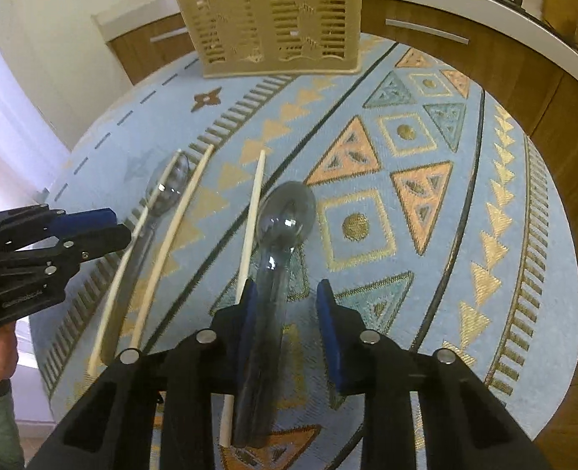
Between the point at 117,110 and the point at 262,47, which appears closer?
the point at 262,47

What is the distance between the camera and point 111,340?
140 mm

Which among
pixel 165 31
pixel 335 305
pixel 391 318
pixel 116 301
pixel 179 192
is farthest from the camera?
pixel 165 31

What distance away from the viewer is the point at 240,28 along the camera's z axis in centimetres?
19.1

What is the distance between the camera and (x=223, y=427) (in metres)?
0.11

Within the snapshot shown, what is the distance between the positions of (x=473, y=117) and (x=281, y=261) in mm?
239

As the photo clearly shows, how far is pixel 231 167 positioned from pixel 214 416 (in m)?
0.17

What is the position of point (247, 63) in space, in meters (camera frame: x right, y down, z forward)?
(-0.045, -0.188, 0.232)

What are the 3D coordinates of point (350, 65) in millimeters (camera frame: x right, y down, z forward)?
(65, -177, 221)

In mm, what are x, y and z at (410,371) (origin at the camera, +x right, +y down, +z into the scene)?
(37, 42, 64)

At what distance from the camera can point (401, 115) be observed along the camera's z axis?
19.5cm

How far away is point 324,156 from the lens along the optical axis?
18.2cm

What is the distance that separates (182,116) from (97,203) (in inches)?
4.87

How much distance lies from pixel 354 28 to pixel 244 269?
0.778 feet

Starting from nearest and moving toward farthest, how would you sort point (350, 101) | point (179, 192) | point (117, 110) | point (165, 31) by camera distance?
point (179, 192) → point (350, 101) → point (117, 110) → point (165, 31)

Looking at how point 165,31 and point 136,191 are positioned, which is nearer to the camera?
point 136,191

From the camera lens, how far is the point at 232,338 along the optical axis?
0.269 feet

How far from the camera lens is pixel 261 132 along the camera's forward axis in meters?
0.20

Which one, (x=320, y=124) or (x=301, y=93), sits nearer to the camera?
(x=320, y=124)

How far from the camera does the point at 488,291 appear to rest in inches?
4.95

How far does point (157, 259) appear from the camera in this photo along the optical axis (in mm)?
159

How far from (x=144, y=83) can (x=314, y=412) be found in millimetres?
432

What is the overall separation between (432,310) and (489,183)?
4.72 inches
